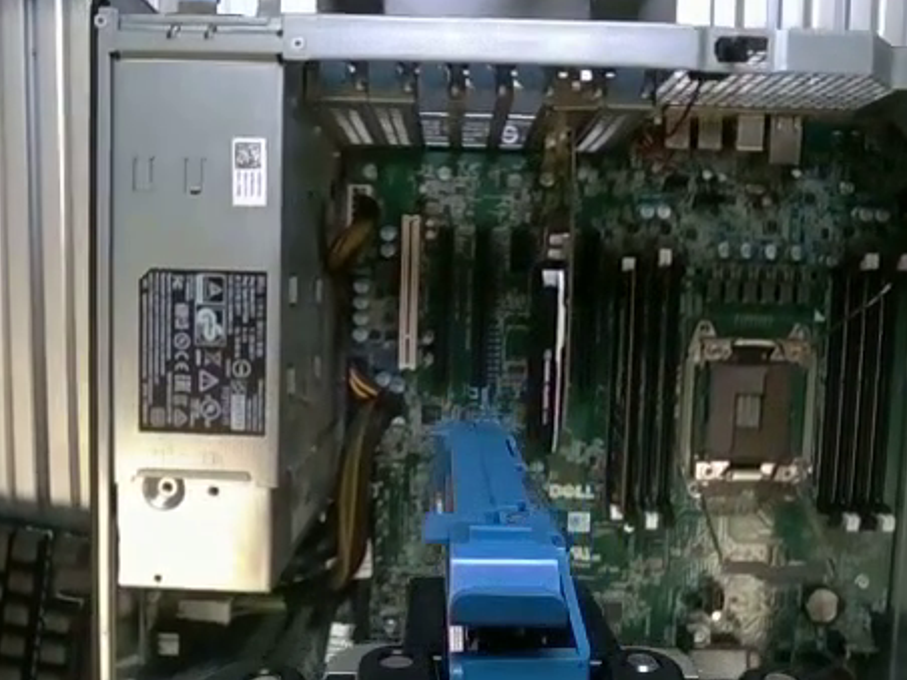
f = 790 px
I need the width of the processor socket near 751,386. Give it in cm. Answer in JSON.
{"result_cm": 7.0}
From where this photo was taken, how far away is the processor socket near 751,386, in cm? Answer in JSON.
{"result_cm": 45.5}
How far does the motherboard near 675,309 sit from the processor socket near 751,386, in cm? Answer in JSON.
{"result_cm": 6.4}
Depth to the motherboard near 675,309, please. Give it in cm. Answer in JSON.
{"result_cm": 44.8}
